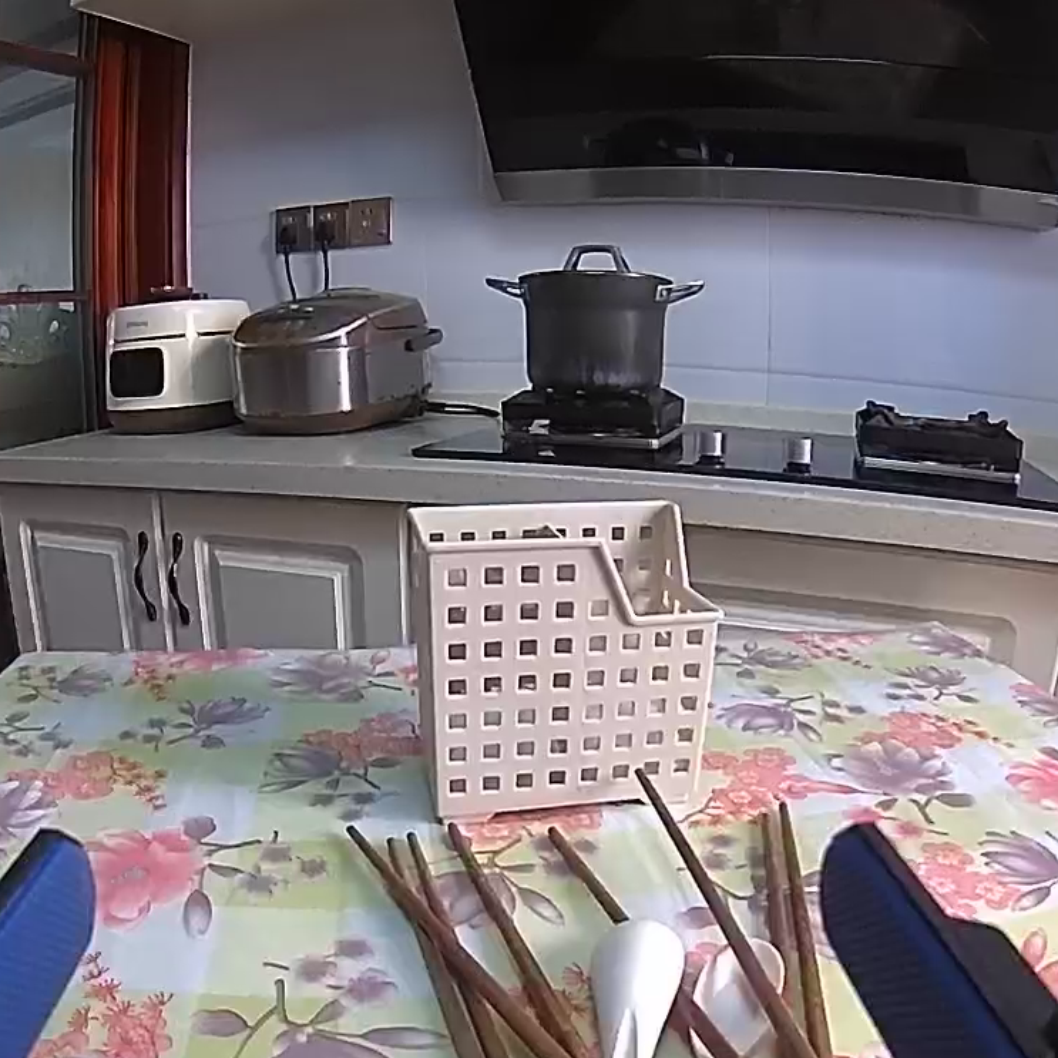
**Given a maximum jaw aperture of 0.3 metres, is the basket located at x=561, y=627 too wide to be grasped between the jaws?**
No

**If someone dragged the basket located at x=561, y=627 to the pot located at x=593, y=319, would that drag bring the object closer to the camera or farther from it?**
Farther

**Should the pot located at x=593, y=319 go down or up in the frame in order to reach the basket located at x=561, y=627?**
Down

